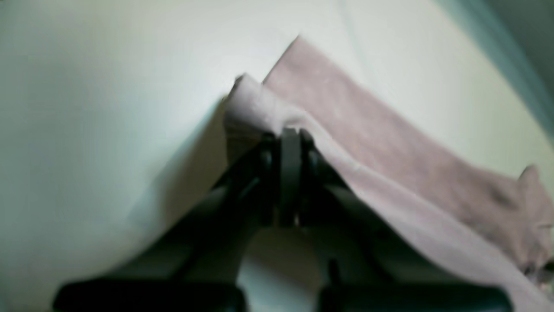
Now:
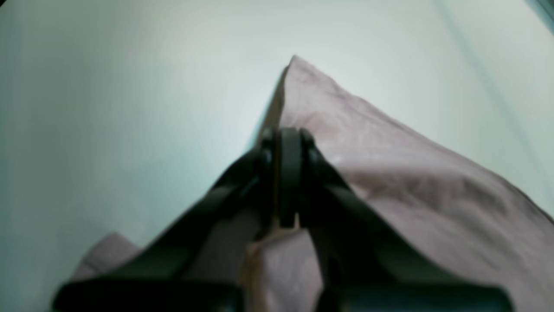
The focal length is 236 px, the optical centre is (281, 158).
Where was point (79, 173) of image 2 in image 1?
[38, 218]
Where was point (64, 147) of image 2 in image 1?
[20, 196]
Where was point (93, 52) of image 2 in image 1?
[33, 100]
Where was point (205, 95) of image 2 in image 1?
[147, 139]
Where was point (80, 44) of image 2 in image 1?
[19, 92]
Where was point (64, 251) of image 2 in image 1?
[36, 282]
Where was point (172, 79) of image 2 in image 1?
[114, 124]
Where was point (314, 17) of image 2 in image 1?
[250, 52]
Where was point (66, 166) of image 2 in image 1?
[25, 213]
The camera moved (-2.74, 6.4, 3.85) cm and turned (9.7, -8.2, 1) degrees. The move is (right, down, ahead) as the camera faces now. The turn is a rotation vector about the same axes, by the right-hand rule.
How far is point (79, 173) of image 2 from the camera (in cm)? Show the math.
In image 1: (38, 218)
Lens distortion: small
Without the rotation = (38, 218) rotated by (-9.7, 8.2, -1) degrees = (89, 256)
Shift in y = 256 - 173 = 83 px
Pixels from centre = 256 - 158 = 98 px
Depth = (focal length * move down - pixels from centre * move ahead) / shift = (236 * 6.4 - 98 * 3.85) / 83 = (1510.4 - 377.3) / 83 = 1133.1 / 83 = 13.7 cm
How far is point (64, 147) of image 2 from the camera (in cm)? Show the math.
In image 1: (20, 196)
Lens distortion: too large to triangulate
Depth by eye ~ 13.6 cm
